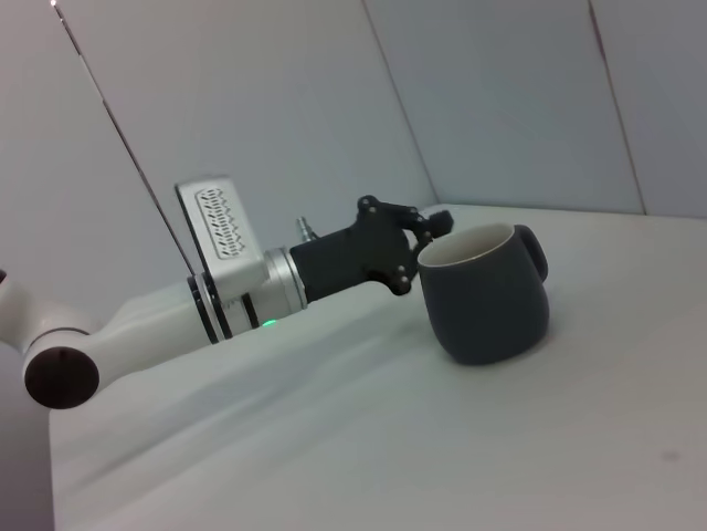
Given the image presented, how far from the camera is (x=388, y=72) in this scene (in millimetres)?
944

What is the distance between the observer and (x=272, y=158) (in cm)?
90.1

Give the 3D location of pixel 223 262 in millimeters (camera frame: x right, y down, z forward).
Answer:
(-99, -3, 484)

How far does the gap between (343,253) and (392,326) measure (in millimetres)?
127

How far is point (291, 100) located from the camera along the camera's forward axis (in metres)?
0.898

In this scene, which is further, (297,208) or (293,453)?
(297,208)

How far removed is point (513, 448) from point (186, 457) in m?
0.284

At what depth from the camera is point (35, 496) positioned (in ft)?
2.750

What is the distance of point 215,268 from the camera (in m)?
0.480

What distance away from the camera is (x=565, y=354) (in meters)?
0.484

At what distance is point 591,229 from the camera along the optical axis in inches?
26.97

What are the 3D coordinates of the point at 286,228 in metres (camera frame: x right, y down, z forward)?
(-0.103, -0.053, 0.925)

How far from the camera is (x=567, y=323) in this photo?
0.524 meters

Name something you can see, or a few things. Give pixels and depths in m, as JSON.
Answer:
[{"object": "cup", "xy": [486, 294], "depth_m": 0.492}]

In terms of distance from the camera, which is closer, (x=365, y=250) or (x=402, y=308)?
(x=365, y=250)

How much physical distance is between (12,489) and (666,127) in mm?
831

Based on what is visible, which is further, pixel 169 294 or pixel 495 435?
pixel 169 294

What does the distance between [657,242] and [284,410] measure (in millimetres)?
359
